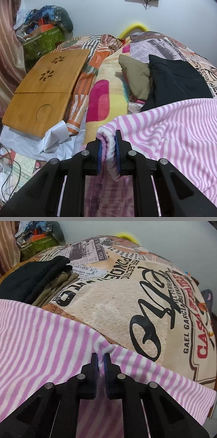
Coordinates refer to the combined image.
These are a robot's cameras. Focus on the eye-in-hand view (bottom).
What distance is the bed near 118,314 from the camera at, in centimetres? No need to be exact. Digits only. 14
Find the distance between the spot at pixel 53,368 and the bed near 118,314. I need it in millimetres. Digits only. 109
